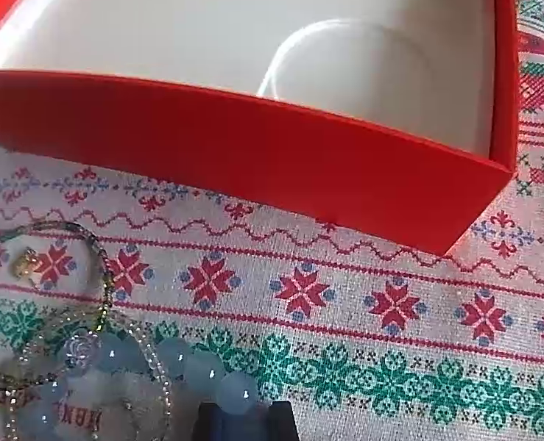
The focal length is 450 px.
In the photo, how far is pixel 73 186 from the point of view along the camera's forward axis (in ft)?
0.52

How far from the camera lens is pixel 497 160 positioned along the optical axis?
3.95 inches

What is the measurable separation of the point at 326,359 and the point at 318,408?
15mm

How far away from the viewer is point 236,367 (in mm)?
127

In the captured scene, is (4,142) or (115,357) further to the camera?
(4,142)

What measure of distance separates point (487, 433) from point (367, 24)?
13.2 cm

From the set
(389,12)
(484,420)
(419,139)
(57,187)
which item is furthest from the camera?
(57,187)

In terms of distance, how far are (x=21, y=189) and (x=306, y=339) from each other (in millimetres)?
123

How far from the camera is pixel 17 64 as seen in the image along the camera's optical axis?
13.8 centimetres

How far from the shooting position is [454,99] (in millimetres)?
119

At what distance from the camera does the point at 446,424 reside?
4.57 inches

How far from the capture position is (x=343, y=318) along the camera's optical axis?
13.2cm

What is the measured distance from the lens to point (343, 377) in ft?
0.41

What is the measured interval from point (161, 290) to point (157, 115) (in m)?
0.06

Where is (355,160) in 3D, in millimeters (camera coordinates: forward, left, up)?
(108, -20, 15)

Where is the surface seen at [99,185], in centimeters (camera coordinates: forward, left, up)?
(15.9, 6.3, 1.4)

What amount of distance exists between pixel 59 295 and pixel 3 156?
0.08 meters

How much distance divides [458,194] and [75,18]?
0.14 metres

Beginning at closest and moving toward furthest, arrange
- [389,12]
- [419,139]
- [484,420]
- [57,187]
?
[419,139]
[484,420]
[389,12]
[57,187]

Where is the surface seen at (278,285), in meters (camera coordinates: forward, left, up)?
(0.137, -0.002, -0.020)

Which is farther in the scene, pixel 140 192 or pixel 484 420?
pixel 140 192

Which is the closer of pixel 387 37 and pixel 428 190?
pixel 428 190

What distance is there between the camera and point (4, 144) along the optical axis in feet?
0.55
